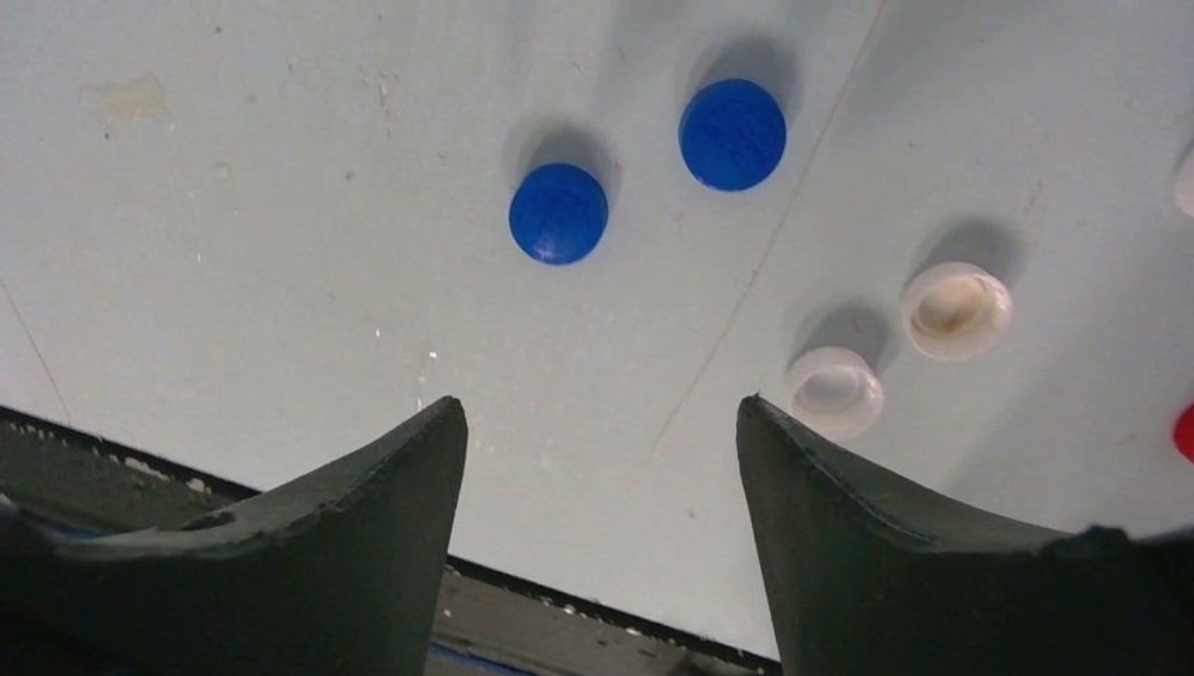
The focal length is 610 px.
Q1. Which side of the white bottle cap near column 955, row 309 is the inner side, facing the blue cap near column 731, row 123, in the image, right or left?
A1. Left

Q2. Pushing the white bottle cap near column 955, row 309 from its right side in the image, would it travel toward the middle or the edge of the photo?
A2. The middle

